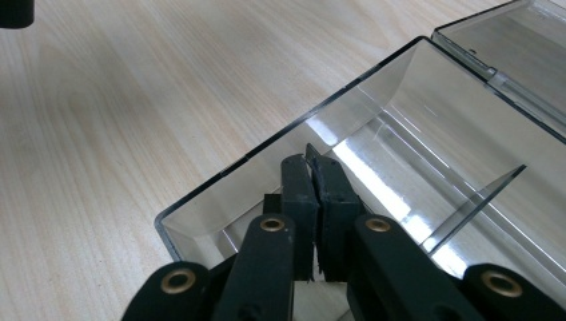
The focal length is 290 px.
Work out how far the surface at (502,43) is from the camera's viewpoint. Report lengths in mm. 169 millimetres
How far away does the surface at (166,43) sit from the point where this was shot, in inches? 7.3 inches
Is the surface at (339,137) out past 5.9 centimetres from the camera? Yes
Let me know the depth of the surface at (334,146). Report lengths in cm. 14.7 centimetres
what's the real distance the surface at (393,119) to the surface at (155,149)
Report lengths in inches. 4.9 inches
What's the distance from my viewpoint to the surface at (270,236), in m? 0.066 metres
